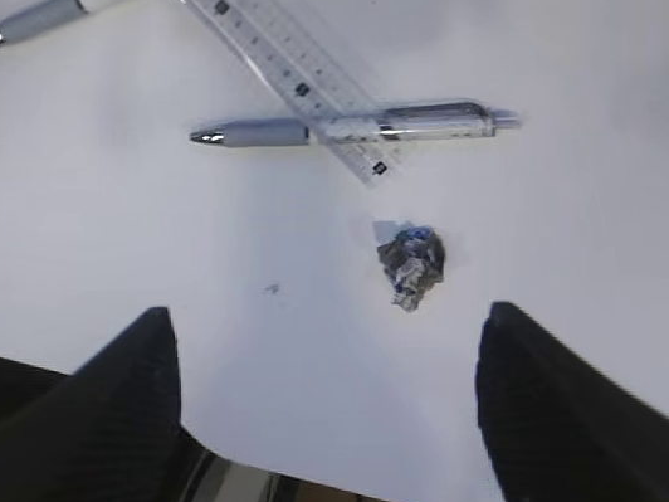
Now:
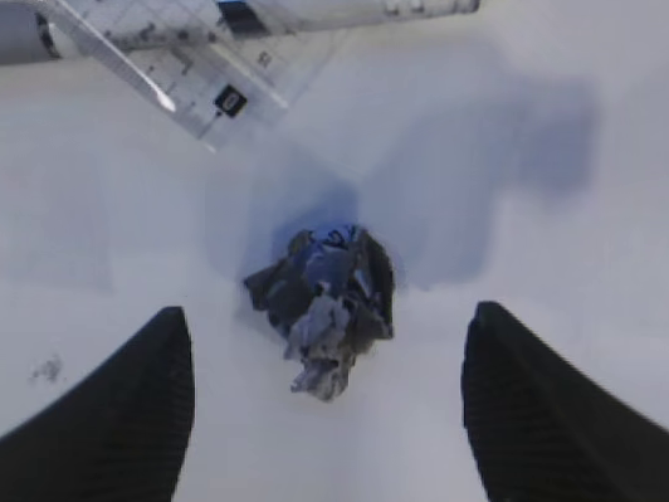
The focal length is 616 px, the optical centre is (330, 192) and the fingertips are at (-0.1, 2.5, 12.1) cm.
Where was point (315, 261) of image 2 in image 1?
[409, 243]
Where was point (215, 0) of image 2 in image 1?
[379, 125]
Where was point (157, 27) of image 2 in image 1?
[353, 135]
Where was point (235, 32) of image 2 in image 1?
[385, 139]
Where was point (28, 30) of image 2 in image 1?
[300, 133]
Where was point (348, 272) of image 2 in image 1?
[424, 250]
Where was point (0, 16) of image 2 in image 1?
[289, 126]
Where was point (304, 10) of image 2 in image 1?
[416, 131]
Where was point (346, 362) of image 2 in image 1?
[419, 293]
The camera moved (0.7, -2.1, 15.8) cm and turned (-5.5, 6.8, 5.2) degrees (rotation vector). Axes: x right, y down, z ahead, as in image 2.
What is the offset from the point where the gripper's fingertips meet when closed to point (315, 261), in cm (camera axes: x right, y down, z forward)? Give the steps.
Match in image 1: (409, 243)
Lens distortion: small
Without the rotation = (409, 243) rotated by (5.5, -6.8, -5.2) degrees = (337, 180)
Shift in y = 180 - 261 = -81 px
Pixels from centre = 180 - 192 = -12 px
Depth = (focal length · move down - pixels from centre · move ahead) / shift = (616 · (-2.1) - (-12) · 15.8) / (-81) = (-1293.6 - (-189.6)) / (-81) = -1104 / (-81) = 13.6 cm
Right of the camera = (x - centre x) · depth / focal length = (315 - 330) · 13.6 / 616 = -0.3 cm
Down from the camera = (y - centre y) · depth / focal length = (261 - 192) · 13.6 / 616 = 1.5 cm
From the fingertips = (right, down, depth) - fingertips = (-0.3, 1.5, 13.6) - (-0.1, 2.5, 12.1) = (-0.2, -1.0, 1.5) cm
Between the fingers? no
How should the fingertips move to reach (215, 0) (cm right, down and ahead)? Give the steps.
Match in image 1: (379, 125)
Lens distortion: small
Without the rotation = (379, 125) rotated by (5.5, -6.8, -5.2) degrees = (297, 64)
Shift in x = 297 - 215 = 82 px
Pixels from centre = 297 - 330 = -33 px
Depth = (focal length · move right - pixels from centre · move ahead) / shift = (616 · 0.7 - (-33) · 15.8) / 82 = (431.2 - (-521.4)) / 82 = 952.6 / 82 = 11.6 cm
Right of the camera = (x - centre x) · depth / focal length = (215 - 330) · 11.6 / 616 = -2.2 cm
Down from the camera = (y - centre y) · depth / focal length = (0 - 192) · 11.6 / 616 = -3.6 cm
From the fingertips = (right, down, depth) - fingertips = (-2.2, -3.6, 11.6) - (-0.1, 2.5, 12.1) = (-2.1, -6.1, -0.5) cm
Between the fingers? no
